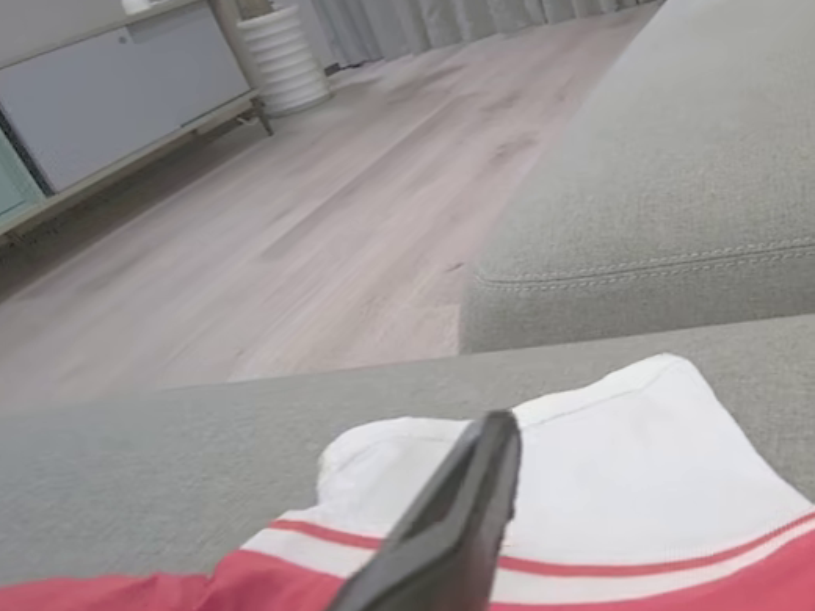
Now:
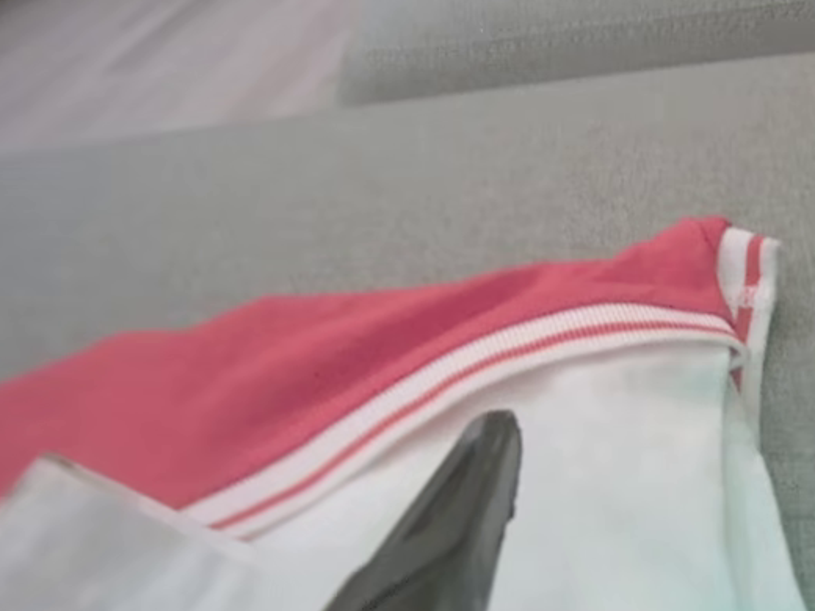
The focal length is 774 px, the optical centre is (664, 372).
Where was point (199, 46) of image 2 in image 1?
[340, 235]
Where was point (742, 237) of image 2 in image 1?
out of view
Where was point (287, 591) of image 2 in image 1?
out of view
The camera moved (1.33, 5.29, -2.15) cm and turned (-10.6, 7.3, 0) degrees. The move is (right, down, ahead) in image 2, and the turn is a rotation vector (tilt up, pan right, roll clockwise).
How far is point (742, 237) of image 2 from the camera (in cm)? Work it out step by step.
Match in image 1: out of view, so can't triangulate
Estimated depth ~ 17.5 cm
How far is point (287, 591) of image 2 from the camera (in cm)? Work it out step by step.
Match in image 1: out of view, so can't triangulate
Estimated depth ~ 12.6 cm
